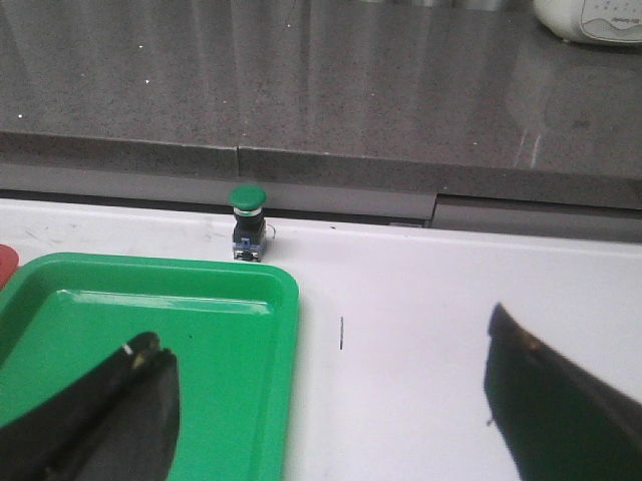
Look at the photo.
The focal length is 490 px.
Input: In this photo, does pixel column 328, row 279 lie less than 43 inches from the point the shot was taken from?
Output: Yep.
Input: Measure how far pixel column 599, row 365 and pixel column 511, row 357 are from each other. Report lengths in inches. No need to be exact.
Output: That's roughly 16 inches.
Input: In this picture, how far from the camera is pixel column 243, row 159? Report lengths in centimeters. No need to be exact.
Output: Around 54 centimeters.
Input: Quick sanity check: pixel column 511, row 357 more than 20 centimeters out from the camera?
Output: Nope.
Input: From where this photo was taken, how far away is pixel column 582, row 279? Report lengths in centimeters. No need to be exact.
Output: It's 53 centimeters away.
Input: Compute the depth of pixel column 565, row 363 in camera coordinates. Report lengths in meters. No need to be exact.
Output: The camera is 0.09 meters from pixel column 565, row 363.
